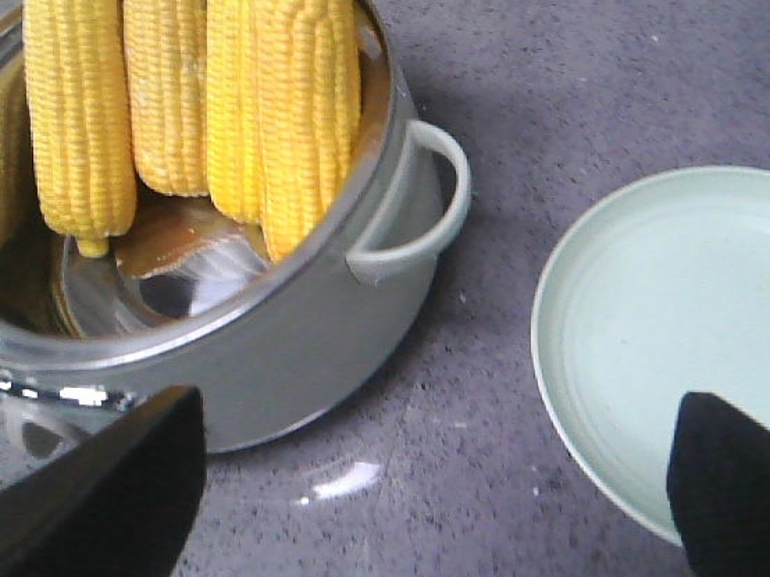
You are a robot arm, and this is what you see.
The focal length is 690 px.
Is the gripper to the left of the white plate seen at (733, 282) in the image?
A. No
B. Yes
B.

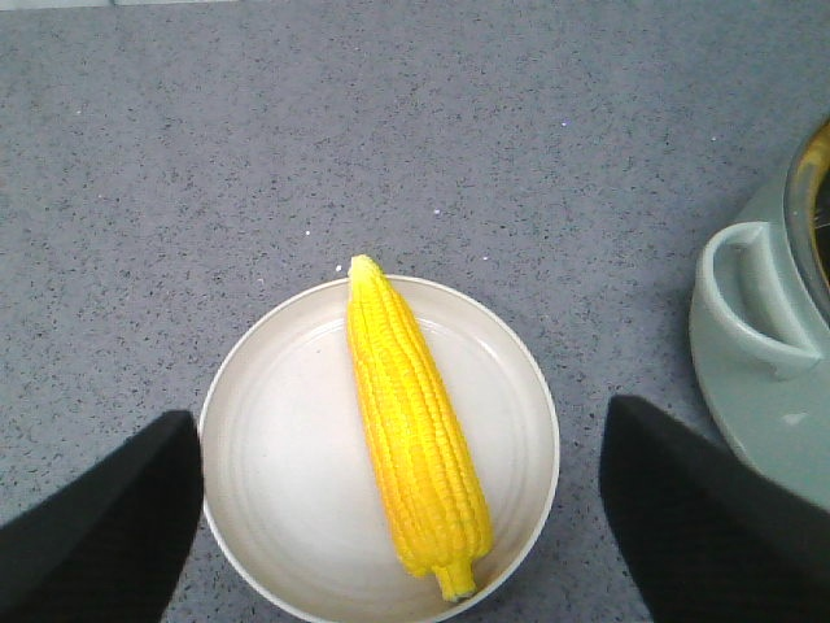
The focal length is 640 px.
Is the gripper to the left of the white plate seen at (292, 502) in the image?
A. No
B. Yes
A.

